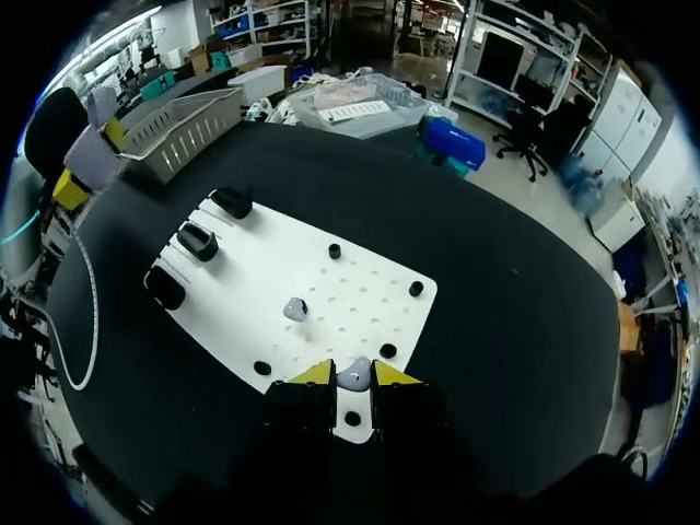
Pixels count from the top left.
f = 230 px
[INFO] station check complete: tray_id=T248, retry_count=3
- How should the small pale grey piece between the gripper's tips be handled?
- Hold it gently but securely, so that it isn't crushed and doesn't slip out.
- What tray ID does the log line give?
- The log line gives the tray ID as T248.
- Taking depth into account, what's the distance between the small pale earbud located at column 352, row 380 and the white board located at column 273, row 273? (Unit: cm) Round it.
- about 13 cm
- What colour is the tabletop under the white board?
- The tabletop is black.
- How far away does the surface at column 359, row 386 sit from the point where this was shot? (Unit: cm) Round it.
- about 11 cm
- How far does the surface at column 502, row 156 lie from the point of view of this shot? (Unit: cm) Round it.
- about 162 cm
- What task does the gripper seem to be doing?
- It seems to be picking up or placing small pale grey pieces on a white board.
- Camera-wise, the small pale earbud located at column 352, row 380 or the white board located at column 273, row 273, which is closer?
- the small pale earbud
